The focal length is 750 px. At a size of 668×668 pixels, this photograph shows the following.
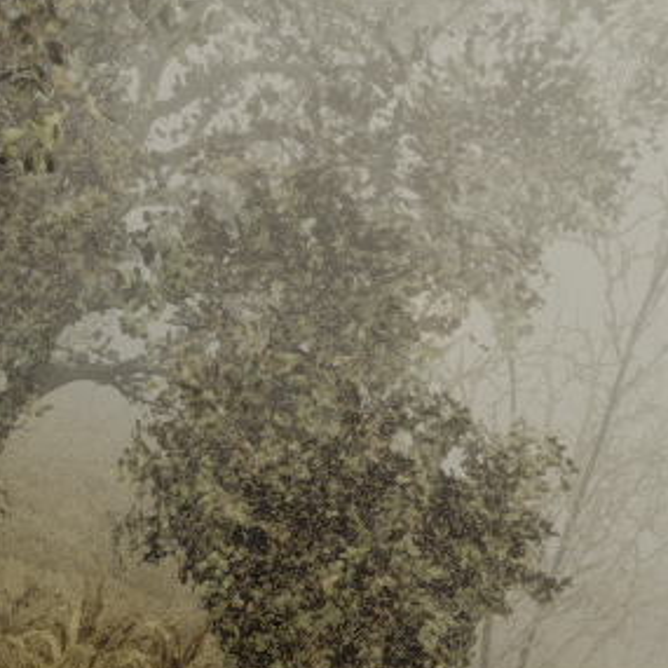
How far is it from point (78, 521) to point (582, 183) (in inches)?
385

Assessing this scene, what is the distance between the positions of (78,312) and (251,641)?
640 centimetres

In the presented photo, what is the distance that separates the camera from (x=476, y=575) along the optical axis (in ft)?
22.1

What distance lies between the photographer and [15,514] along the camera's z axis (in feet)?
39.5

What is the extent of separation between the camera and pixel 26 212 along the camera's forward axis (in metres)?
8.57

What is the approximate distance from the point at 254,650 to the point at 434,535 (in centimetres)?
205

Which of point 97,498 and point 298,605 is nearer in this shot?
point 298,605

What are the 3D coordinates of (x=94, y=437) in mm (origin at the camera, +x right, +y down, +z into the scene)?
(-8170, 3478, 24541)

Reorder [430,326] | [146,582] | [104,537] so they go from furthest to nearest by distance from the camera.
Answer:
[104,537], [146,582], [430,326]

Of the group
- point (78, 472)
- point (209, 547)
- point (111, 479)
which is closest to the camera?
point (209, 547)

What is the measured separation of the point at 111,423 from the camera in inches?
1140

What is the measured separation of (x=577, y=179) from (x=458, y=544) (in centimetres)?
605

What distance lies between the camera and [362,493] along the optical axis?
688 cm

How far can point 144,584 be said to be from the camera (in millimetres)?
11020

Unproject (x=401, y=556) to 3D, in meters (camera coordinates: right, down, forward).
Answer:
(0.54, 1.94, 6.82)

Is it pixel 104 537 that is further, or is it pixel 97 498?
pixel 97 498

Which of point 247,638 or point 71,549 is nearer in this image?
point 247,638

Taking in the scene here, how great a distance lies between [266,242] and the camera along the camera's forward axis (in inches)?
328

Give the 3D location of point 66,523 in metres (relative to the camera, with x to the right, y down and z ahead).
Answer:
(-4.72, 3.32, 12.70)

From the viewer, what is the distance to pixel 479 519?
771 cm

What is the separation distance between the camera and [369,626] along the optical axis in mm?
7623

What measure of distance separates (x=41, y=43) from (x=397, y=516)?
18.1 ft

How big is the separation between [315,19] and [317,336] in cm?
397
